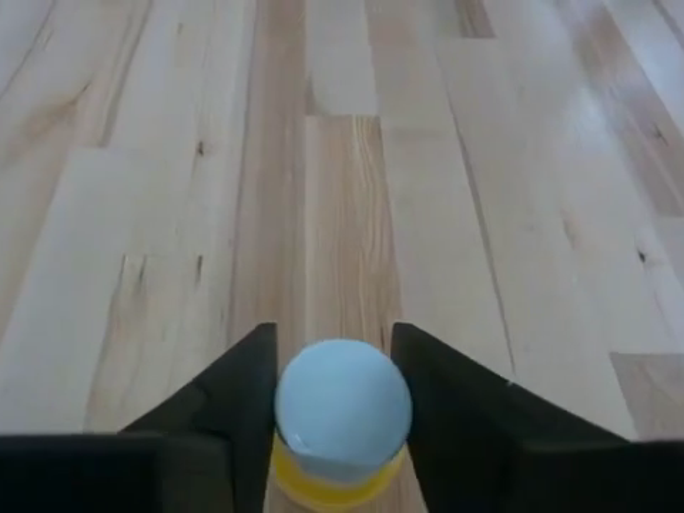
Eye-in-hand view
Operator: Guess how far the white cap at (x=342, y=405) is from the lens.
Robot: 0.089 m
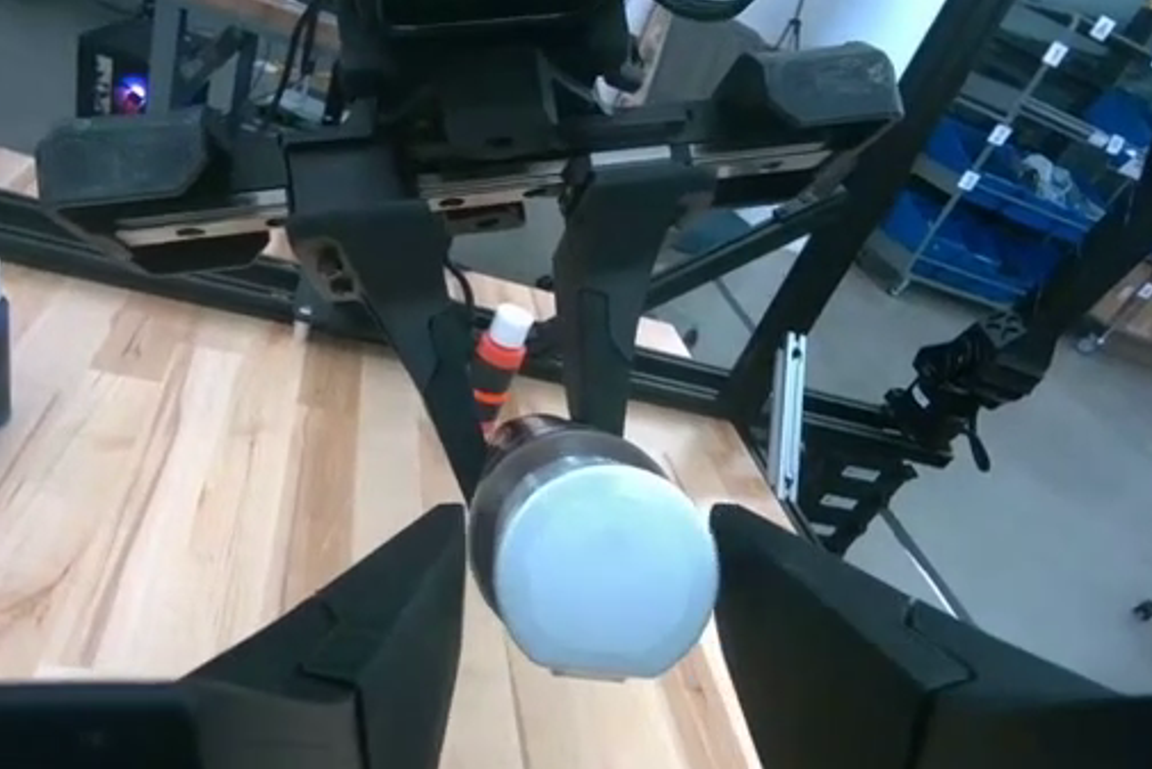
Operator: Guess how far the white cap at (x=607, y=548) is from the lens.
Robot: 0.087 m
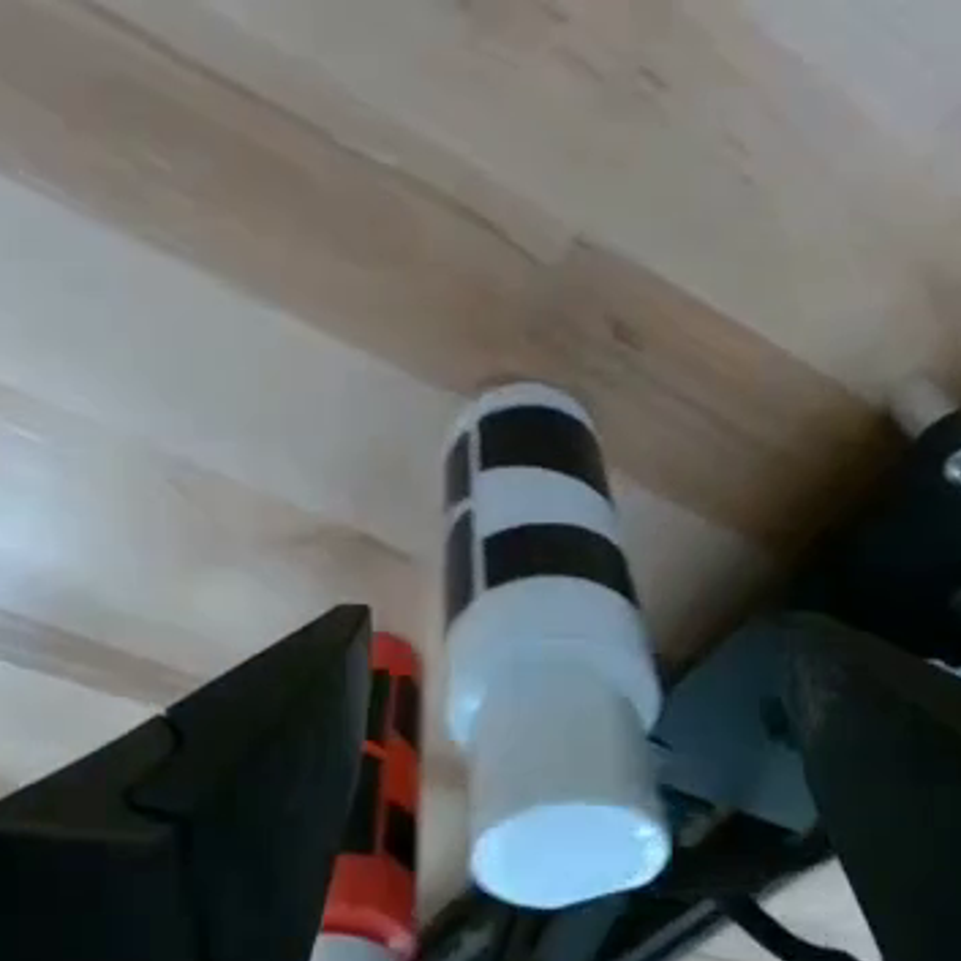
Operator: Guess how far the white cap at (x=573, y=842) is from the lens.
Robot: 0.119 m
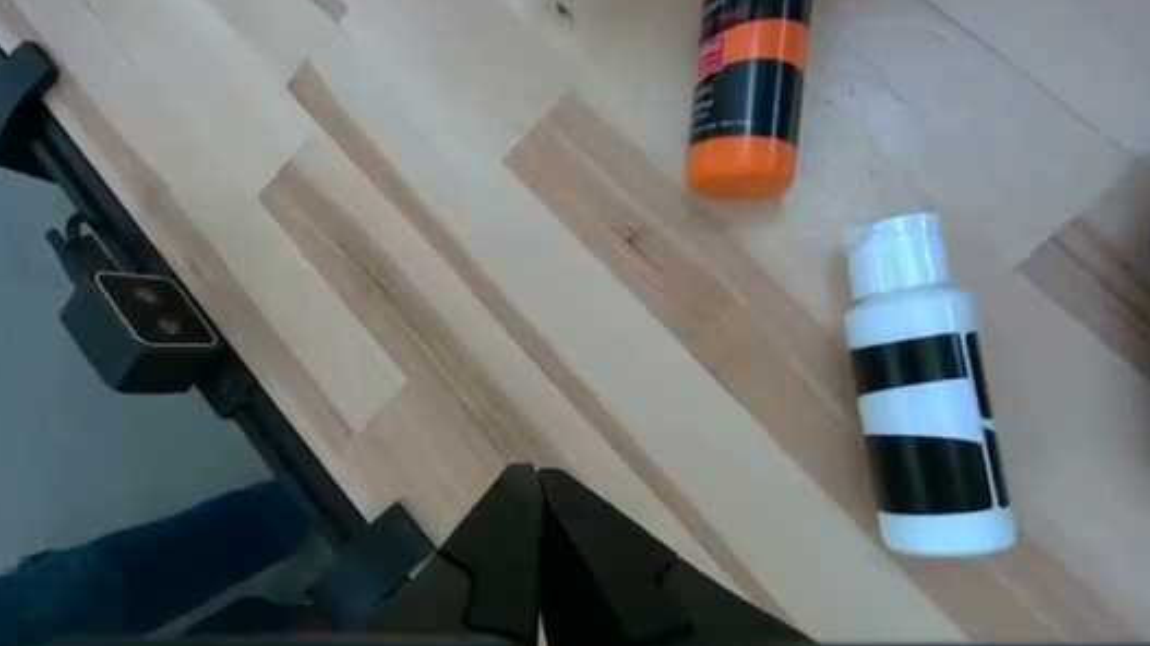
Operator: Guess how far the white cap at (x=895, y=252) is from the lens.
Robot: 0.205 m
